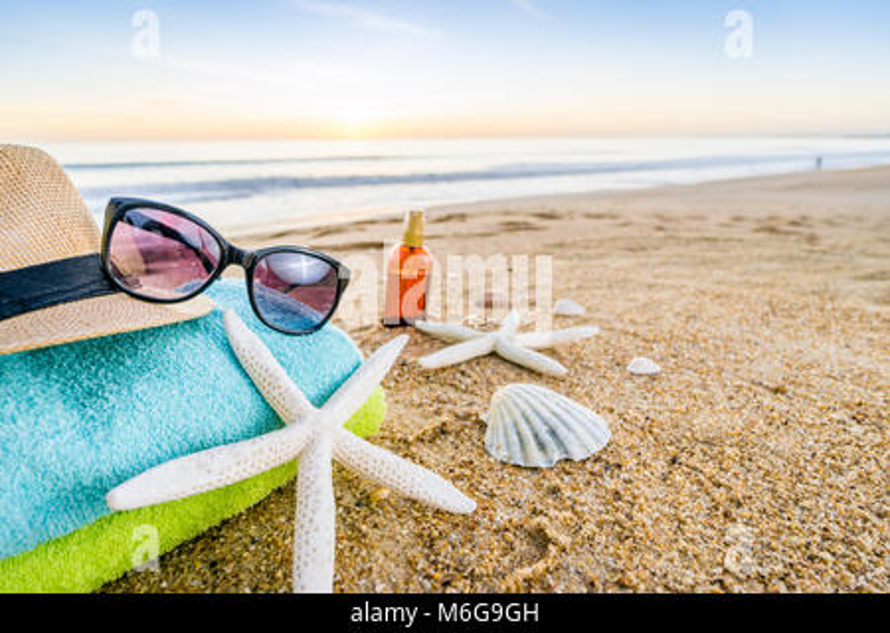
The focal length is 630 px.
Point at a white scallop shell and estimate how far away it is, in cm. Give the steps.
Pixel: (540, 428)
Opposite edges: (489, 420), (610, 436)
Apparent size = sqrt((610 - 489)**2 + (436 - 420)**2) = 122 px
Actual size ~ 8.2 cm
Distance from the camera = focal length * actual size / apparent size = 630 * 8.2 / 122 = 42.3 cm
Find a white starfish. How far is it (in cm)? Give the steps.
Pixel: (289, 446)
Opposite edges: (107, 497), (467, 497)
Apparent size = 467 - 107 = 360 px
Actual size ~ 18.2 cm
Distance from the camera = focal length * actual size / apparent size = 630 * 18.2 / 360 = 31.9 cm
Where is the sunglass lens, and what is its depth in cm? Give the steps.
Pixel: (161, 254)
Opposite edges: (109, 244), (218, 266)
Apparent size = sqrt((218 - 109)**2 + (266 - 244)**2) = 111 px
Actual size ~ 5.8 cm
Distance from the camera = focal length * actual size / apparent size = 630 * 5.8 / 111 = 32.9 cm
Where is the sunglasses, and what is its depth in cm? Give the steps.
Pixel: (202, 256)
Opposite edges: (103, 234), (339, 299)
Apparent size = sqrt((339 - 103)**2 + (299 - 234)**2) = 245 px
Actual size ~ 13.1 cm
Distance from the camera = focal length * actual size / apparent size = 630 * 13.1 / 245 = 33.7 cm
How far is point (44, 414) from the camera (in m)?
0.288
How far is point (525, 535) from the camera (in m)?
0.350
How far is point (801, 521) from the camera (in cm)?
35.8
